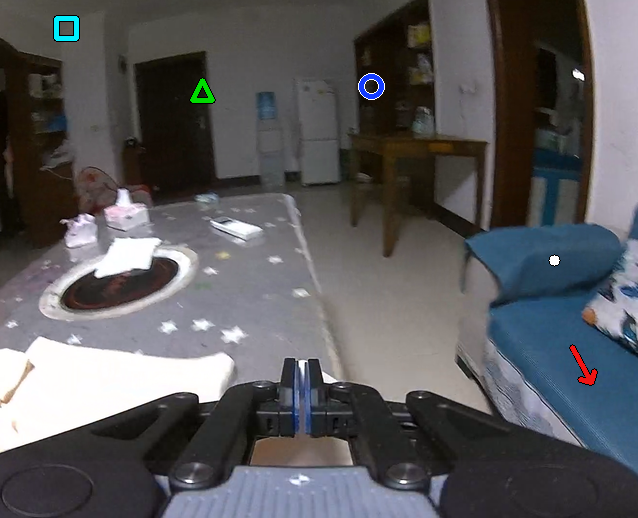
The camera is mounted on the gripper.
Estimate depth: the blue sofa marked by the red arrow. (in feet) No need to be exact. Close to 2 feet.
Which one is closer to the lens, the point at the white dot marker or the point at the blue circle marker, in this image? The closer one is the point at the white dot marker.
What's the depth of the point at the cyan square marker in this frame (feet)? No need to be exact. The point at the cyan square marker sits about 10 feet away.
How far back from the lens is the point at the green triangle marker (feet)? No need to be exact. Close to 15 feet.
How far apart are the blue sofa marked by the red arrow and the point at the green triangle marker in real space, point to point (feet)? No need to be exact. Approximately 17 feet.
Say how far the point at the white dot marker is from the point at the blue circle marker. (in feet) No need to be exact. It comes to 13 feet.
